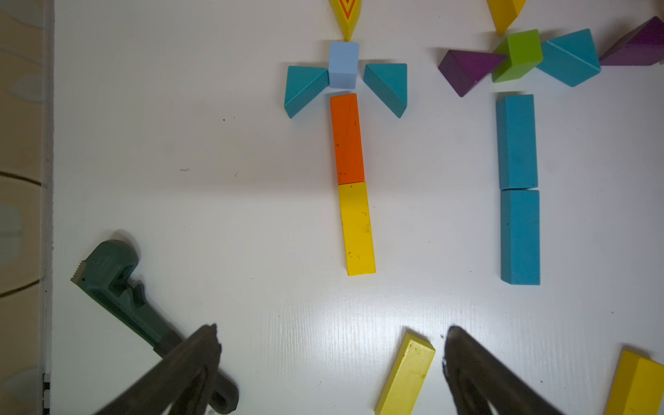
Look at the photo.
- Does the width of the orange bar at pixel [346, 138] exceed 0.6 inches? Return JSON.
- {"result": true}
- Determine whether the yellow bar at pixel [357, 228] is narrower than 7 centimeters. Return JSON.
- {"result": true}
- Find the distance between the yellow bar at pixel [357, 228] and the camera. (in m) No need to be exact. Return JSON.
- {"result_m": 0.24}
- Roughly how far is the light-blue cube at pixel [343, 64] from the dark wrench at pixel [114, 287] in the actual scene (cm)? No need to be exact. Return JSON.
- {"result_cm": 33}
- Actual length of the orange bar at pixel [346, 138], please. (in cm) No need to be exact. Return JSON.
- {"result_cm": 9}
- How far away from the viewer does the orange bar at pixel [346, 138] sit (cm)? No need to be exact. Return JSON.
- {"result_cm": 25}
